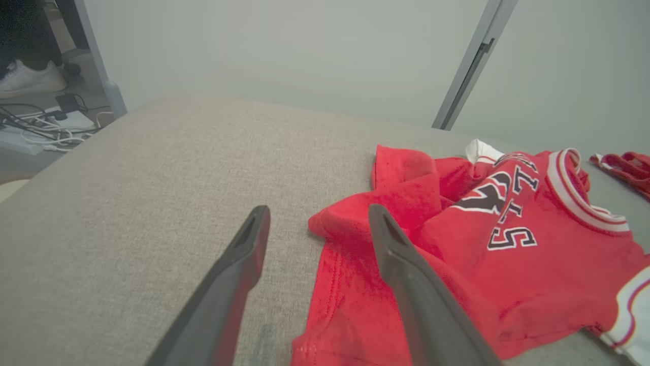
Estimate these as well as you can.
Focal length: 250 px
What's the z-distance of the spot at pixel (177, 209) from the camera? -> 21.6 centimeters
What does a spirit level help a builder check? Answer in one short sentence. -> It helps check whether a surface is level or upright.
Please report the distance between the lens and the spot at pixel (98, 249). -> 18.0 centimeters
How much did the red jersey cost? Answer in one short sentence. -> I can't tell the jersey's price from the photo.
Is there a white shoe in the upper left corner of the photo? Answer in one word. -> Yes
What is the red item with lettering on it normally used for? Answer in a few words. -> Wearing on the upper body
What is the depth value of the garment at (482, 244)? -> 18.2 centimeters
